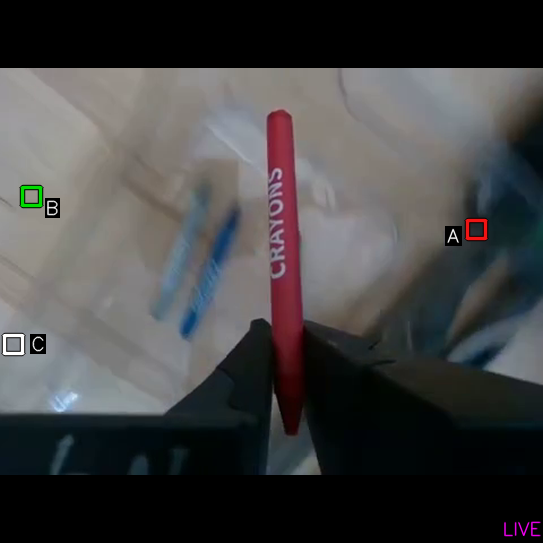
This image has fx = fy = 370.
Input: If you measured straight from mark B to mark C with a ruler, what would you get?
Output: 0.096 m
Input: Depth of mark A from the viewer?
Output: 0.245 m
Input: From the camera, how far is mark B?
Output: 0.201 m
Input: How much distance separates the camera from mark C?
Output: 0.222 m
